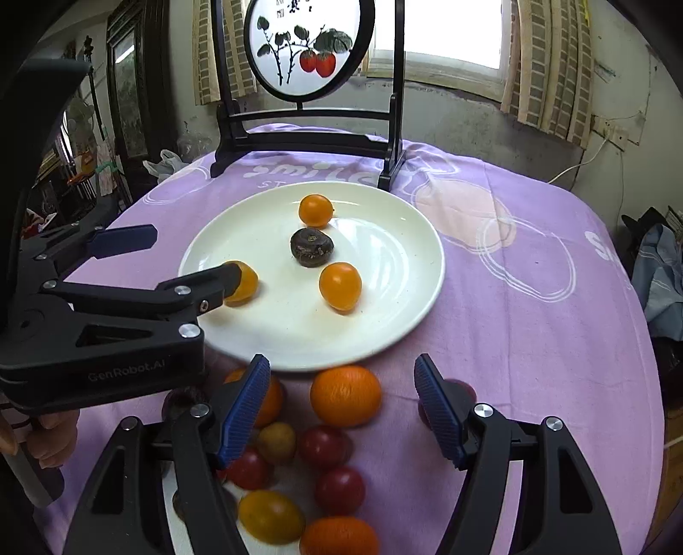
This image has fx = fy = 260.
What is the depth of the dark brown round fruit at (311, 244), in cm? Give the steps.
Actual size ≈ 3.9 cm
Opposite edges: (300, 264), (320, 231)
Apparent size = sqrt((320 - 300)^2 + (264 - 231)^2) = 39 px
Distance from the camera = focal length * actual size / apparent size = 260 * 3.9 / 39 = 26.0 cm
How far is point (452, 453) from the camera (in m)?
0.07
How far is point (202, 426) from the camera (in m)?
0.07
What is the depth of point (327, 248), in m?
0.25
